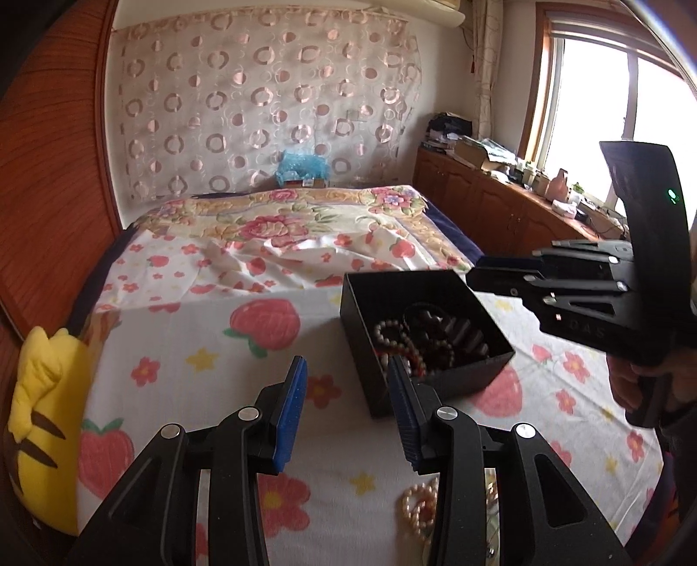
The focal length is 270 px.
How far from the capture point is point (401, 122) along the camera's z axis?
1743 millimetres

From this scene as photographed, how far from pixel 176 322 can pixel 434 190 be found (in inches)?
80.91

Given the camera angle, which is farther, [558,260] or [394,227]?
[394,227]

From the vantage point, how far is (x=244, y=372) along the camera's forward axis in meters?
0.221

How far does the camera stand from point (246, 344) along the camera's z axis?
0.244m

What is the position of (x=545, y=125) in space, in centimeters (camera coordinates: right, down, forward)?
(141.2, -122.6, 122.3)

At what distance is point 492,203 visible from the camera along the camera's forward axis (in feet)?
4.588

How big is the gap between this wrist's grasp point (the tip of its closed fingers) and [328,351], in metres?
0.123

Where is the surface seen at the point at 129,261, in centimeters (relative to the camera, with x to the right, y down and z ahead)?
(-69.4, -11.1, 63.5)

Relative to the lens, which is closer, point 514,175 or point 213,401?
point 213,401

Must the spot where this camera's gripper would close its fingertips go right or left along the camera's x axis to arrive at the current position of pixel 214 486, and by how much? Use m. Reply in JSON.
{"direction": "left", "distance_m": 0.031}

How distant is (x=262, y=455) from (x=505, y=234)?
1.652 m

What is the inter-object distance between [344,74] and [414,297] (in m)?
1.921

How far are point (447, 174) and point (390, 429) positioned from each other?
1.967m

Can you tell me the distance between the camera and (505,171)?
1.415 metres

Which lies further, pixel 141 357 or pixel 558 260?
pixel 141 357

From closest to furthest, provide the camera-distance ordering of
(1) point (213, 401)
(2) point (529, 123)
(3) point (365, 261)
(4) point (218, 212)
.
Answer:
(1) point (213, 401) < (3) point (365, 261) < (4) point (218, 212) < (2) point (529, 123)

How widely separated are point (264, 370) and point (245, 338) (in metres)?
0.044

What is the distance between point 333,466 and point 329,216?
3.451 ft

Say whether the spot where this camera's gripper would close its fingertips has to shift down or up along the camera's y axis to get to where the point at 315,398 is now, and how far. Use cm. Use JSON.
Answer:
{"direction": "down", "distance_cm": 5.1}

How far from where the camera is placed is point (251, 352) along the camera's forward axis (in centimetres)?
23.9

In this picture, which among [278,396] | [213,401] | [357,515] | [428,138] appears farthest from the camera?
[428,138]

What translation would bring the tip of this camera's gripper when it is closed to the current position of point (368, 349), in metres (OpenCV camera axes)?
(0.016, 0.005, 0.066)

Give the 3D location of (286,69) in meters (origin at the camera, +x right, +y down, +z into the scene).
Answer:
(-0.411, -1.519, 1.282)

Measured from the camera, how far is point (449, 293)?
28.4cm

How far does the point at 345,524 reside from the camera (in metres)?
0.133

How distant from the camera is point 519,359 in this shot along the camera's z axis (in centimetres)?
26.0
